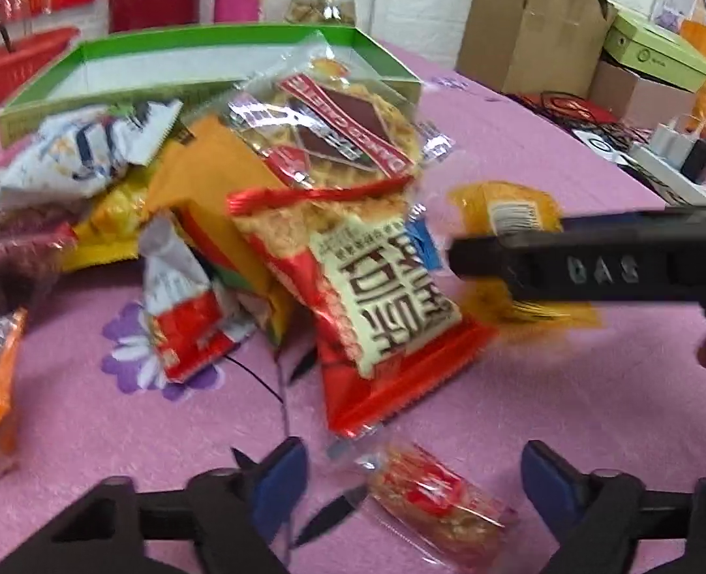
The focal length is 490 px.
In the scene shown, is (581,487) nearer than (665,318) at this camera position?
Yes

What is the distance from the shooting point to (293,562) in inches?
5.11

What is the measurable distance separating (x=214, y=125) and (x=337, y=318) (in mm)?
111

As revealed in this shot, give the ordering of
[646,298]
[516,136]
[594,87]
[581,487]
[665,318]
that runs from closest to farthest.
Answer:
[581,487]
[646,298]
[665,318]
[516,136]
[594,87]

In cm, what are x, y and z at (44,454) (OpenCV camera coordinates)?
(-11.8, 5.8, 14.7)

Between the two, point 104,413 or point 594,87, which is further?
point 594,87

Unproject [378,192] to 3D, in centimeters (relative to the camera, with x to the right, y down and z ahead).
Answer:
(1.0, -3.9, 19.8)

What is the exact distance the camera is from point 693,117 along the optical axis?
3.160 feet

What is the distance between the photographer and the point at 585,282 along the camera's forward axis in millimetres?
141

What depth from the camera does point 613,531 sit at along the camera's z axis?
0.211 ft

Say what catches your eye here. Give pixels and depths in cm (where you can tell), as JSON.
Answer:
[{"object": "open green box", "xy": [45, 107], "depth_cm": 23.6}, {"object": "small red-and-clear snack packet", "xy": [436, 502]}, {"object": "red bowl", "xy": [12, 64]}, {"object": "pink tablecloth", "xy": [567, 384], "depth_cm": 19.5}, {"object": "power strip", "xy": [678, 162], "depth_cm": 63.8}, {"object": "red noodle-snack packet", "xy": [384, 306], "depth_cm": 16.6}]

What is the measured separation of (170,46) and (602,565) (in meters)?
0.496

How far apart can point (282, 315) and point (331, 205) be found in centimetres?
4.6

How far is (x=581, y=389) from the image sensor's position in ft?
0.635

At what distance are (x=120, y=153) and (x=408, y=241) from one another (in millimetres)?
133

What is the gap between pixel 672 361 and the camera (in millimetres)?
212

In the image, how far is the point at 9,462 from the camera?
14.1 cm

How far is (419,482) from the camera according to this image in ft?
0.453
